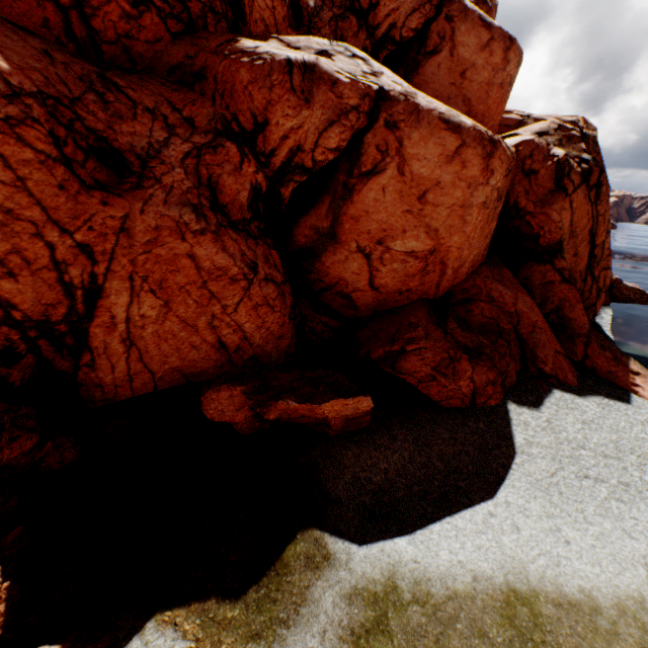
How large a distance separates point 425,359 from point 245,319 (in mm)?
8296

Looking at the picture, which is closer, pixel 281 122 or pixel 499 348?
pixel 281 122

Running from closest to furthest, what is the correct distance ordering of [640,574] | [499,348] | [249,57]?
[640,574] < [249,57] < [499,348]

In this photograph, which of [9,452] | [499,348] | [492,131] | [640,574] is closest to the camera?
[9,452]

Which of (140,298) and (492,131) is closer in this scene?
(140,298)

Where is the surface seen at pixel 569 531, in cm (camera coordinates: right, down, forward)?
(804, 678, 1061)

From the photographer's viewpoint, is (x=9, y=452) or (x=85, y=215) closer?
(x=9, y=452)

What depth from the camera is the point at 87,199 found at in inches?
418

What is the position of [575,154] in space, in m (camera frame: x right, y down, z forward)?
(17.84, -12.02, 22.97)

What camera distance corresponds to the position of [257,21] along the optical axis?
655 inches

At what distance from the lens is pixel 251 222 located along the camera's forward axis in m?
14.5

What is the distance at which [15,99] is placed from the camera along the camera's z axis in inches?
351

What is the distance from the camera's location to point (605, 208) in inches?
976

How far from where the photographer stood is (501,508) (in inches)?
434

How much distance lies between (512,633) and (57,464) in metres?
13.6

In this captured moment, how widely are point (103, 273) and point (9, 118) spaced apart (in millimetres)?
4614

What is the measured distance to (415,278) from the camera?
17.7 meters

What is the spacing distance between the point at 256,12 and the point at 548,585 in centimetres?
2612

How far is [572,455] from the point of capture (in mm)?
13383

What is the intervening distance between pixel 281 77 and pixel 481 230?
12312 millimetres

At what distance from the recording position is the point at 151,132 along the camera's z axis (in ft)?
39.7

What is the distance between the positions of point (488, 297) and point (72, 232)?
18816 mm

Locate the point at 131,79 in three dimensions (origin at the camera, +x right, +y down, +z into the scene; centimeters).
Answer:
(-747, -947, 1255)
